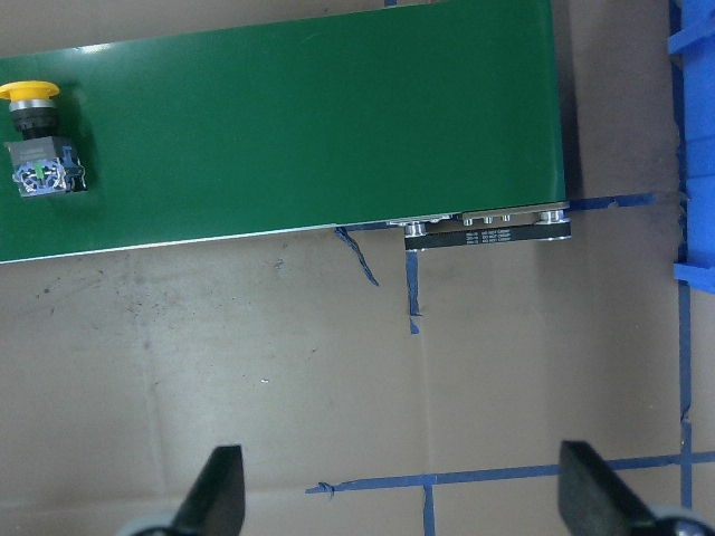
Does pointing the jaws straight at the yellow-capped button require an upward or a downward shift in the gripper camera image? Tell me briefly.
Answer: Head up to aim at the yellow-capped button.
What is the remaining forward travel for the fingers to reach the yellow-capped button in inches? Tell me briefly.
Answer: I'd say 8.8 inches.
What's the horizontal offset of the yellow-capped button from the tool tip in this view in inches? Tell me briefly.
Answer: Looks like 9.7 inches to the left.
